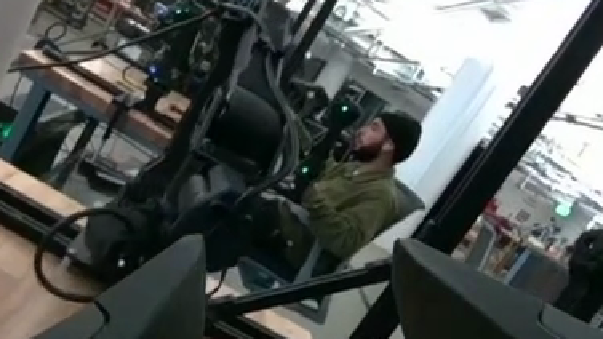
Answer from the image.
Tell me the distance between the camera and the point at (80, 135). About 8.1 ft.
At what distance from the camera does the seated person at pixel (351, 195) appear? About 7.3 ft.
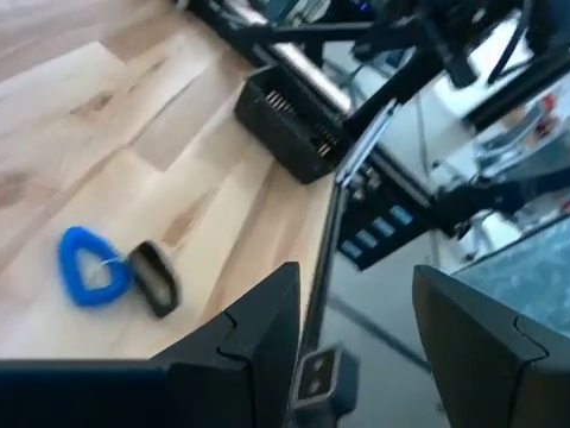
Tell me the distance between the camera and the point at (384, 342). About 5.8 ft.
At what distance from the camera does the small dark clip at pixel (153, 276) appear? About 0.9 ft.
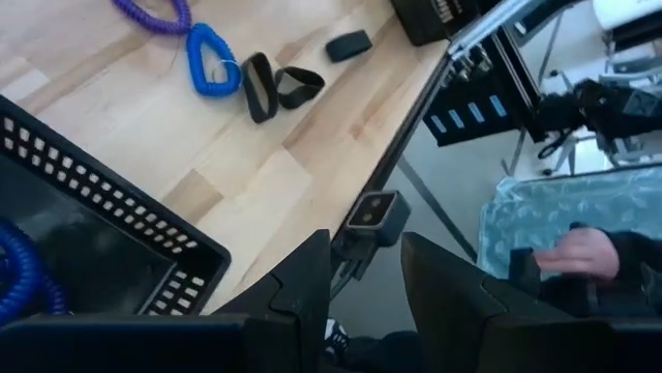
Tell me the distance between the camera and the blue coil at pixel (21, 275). About 0.6 ft.
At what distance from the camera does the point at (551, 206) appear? About 6.2 ft.
